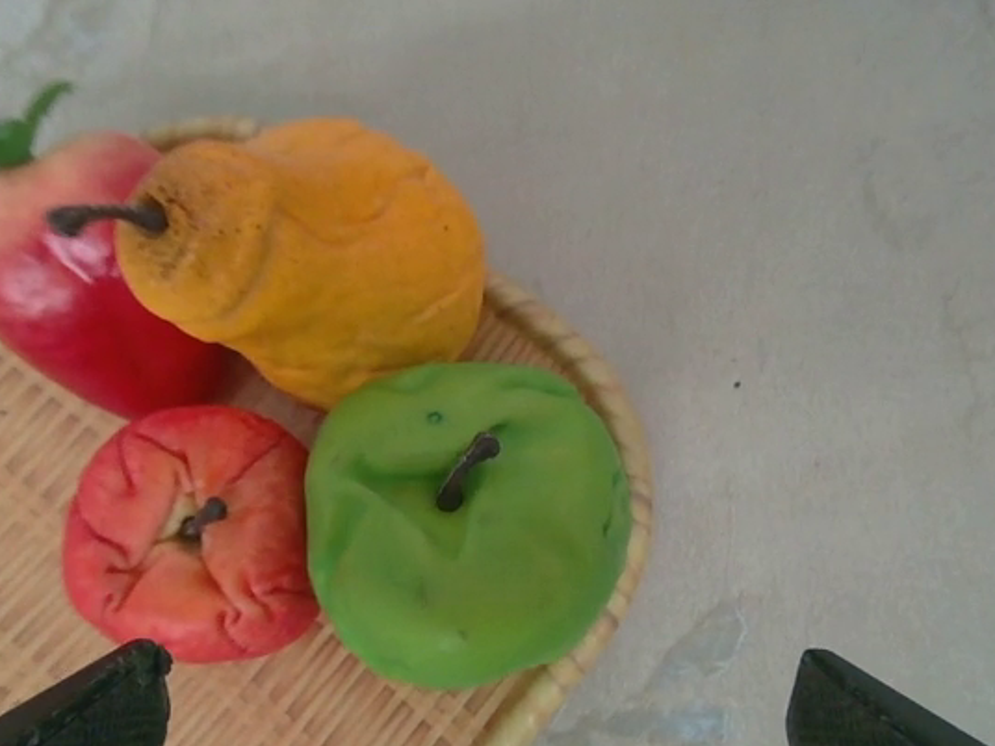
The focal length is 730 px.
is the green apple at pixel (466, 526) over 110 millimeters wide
No.
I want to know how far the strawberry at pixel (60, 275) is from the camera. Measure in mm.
165 millimeters.
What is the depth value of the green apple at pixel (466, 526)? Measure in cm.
13.6 centimeters.
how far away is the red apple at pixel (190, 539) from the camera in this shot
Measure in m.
0.152 meters.
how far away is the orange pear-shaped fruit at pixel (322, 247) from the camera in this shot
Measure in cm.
13.8 centimeters.
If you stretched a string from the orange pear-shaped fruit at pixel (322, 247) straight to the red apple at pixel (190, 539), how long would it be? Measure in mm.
66 millimeters.
